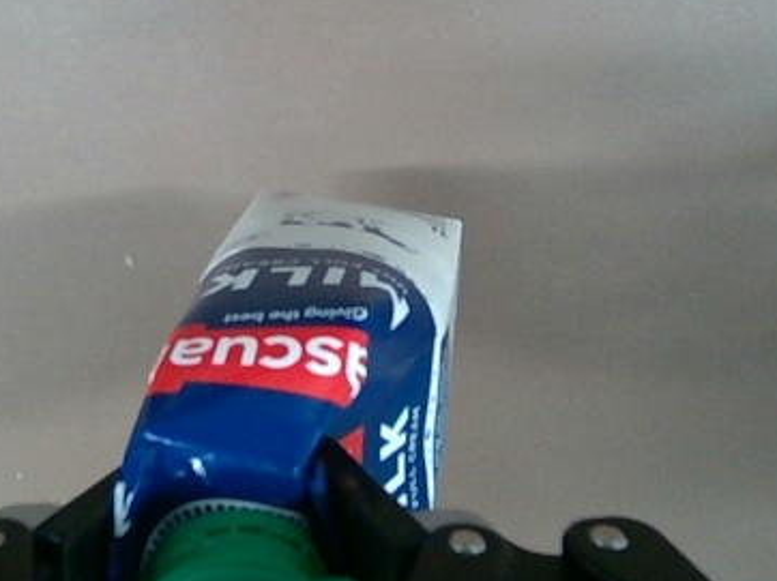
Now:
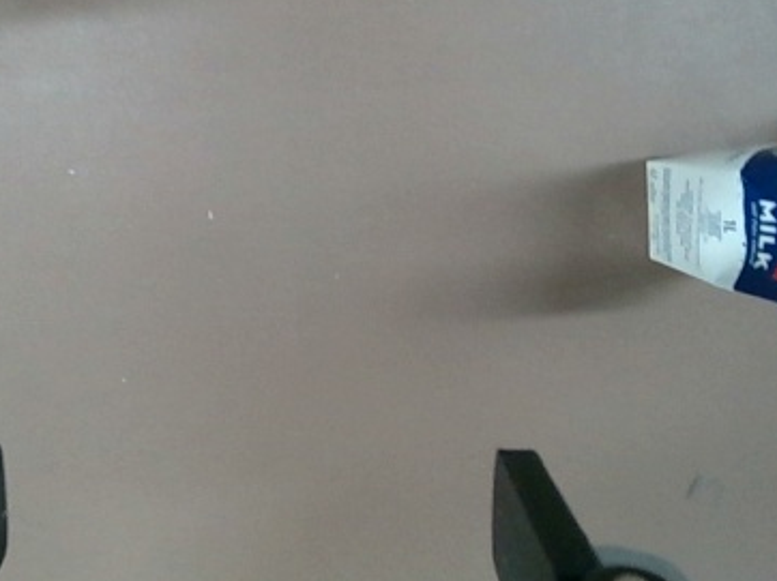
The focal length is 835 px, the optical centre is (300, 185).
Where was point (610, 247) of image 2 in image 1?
[691, 309]
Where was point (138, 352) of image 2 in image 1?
[37, 440]
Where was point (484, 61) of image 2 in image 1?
[520, 45]
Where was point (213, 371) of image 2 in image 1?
hidden
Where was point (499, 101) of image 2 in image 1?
[540, 104]
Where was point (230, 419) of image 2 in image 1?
hidden
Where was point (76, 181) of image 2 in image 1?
out of view
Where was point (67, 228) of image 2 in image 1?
out of view
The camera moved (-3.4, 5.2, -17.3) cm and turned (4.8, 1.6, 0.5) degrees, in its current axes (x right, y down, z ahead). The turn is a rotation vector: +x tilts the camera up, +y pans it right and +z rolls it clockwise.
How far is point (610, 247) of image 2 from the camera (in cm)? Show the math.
Match in image 1: (691, 309)
Lens distortion: small
Corrected for the turn = (691, 309) rotated by (-4.8, -1.6, -0.5) degrees = (670, 376)
Shift in y = 376 - 247 = 129 px
Pixels from centre = 376 - 185 = 191 px
Depth = (focal length · move down - pixels from centre · move ahead) / shift = (835 · 5.2 - 191 · (-17.3)) / 129 = (4342 - (-3304.3)) / 129 = 7646.3 / 129 = 59.3 cm
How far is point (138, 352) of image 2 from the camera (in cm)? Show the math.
Match in image 1: (37, 440)
Lens distortion: small
Corrected for the turn = (37, 440) rotated by (-4.8, -1.6, -0.5) degrees = (5, 524)
Shift in y = 524 - 352 = 172 px
Pixels from centre = 524 - 185 = 339 px
Depth = (focal length · move down - pixels from centre · move ahead) / shift = (835 · 5.2 - 339 · (-17.3)) / 172 = (4342 - (-5864.7)) / 172 = 10206.7 / 172 = 59.3 cm
